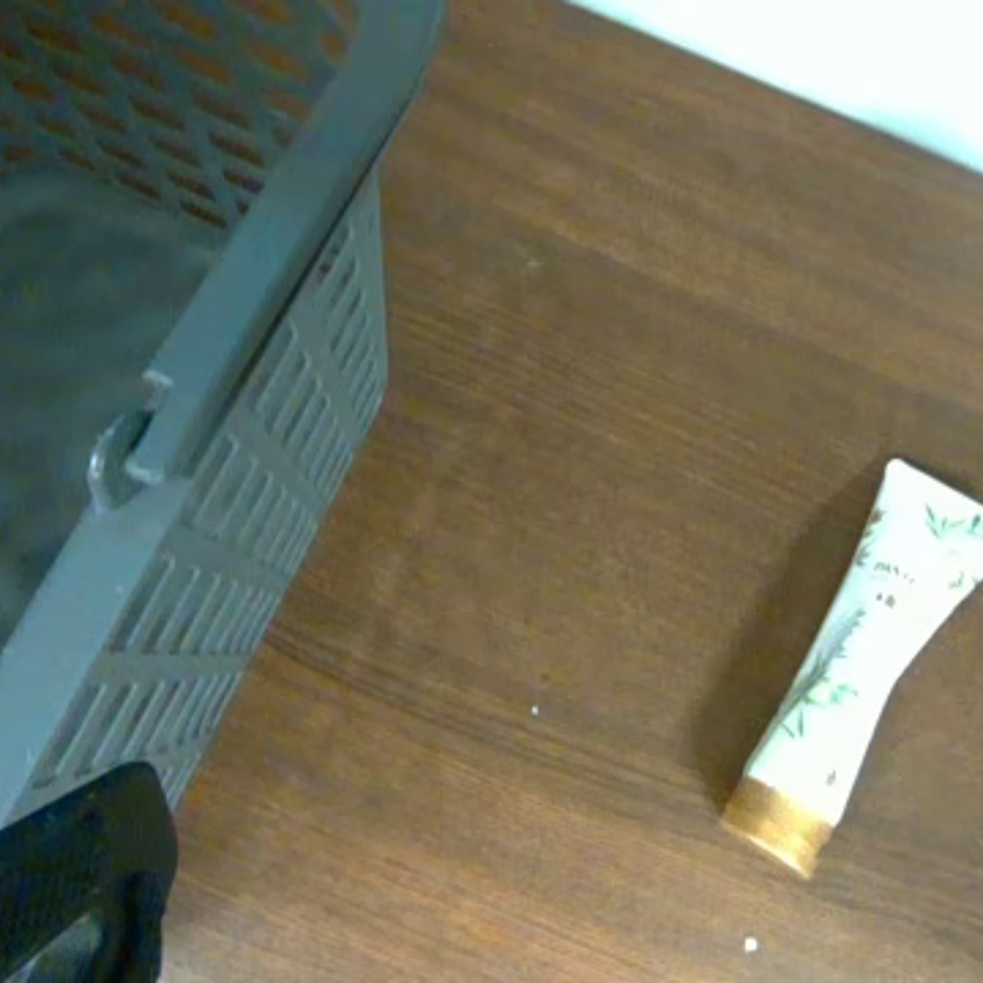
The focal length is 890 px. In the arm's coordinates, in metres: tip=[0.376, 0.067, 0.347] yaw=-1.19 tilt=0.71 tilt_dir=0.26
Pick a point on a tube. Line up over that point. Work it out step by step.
Tube: pixel (866, 664)
Going straight down, the gripper lands at: (540, 738)
Offset right in the image ≈ 0.157 m
Offset up in the image ≈ 0.036 m
Image right, in the arm's axes = (cos(yaw), sin(yaw)) = (cos(-1.19), sin(-1.19)) = (0.372, -0.928)
Image up, in the arm's axes = (-sin(yaw), cos(yaw)) = (0.928, 0.372)
Move = offset right × image right + offset up × image up = 0.157 × (0.372, -0.928) + 0.036 × (0.928, 0.372) = (0.092, -0.132) m
Target = tip + move = (0.376, 0.067) + (0.092, -0.132) = (0.468, -0.065) m
Distance to move = √(0.092² + (-0.132)²) = 0.161 m
Lined up already (within 0.02 m)? 0.161 ≥ 0.02, so no
